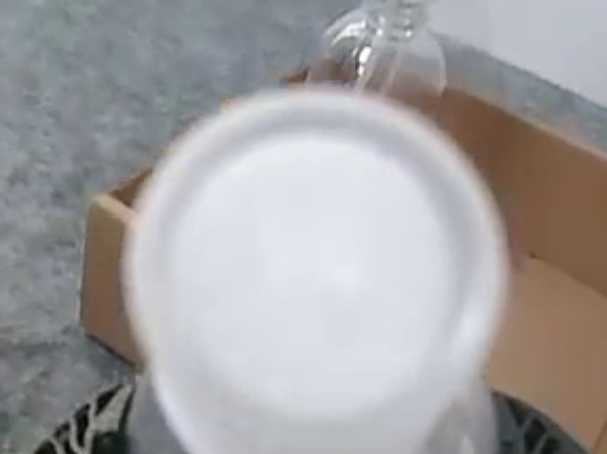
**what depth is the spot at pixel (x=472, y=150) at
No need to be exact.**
41 cm.

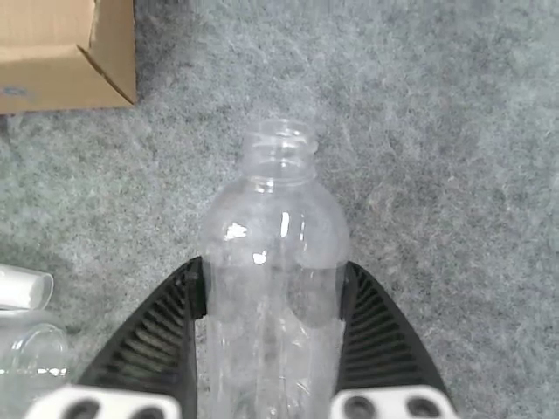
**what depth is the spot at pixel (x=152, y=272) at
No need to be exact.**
18 cm.

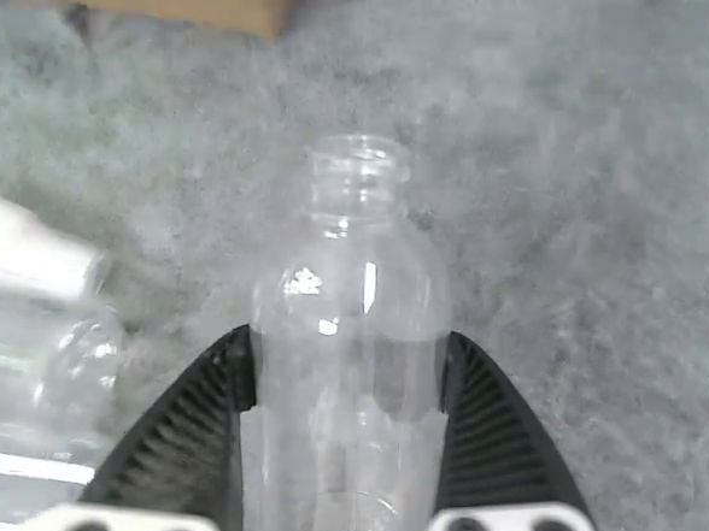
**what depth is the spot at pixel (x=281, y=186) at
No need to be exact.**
19 cm.

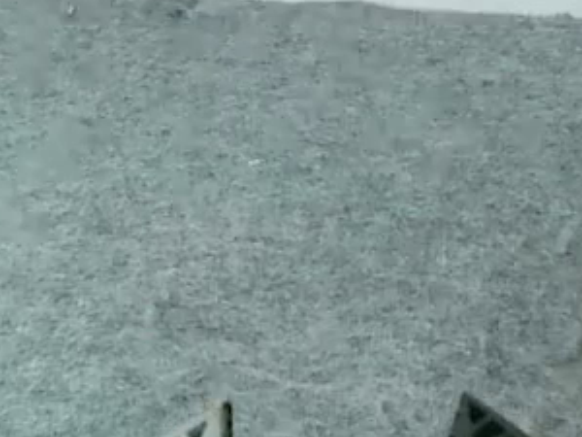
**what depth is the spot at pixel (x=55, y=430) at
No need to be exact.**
31 cm.

